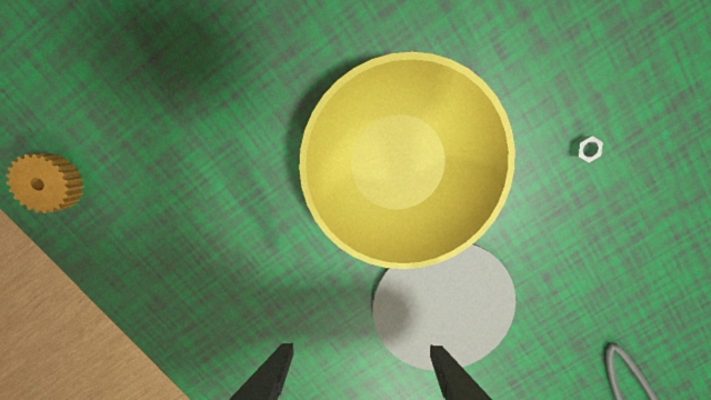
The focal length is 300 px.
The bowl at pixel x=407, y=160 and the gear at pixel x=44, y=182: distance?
19.9 centimetres

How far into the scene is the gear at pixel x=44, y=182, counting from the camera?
16.1 centimetres

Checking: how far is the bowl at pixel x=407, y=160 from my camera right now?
16.9 centimetres

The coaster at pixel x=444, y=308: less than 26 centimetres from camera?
Yes

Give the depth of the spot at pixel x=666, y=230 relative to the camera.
18.6 centimetres

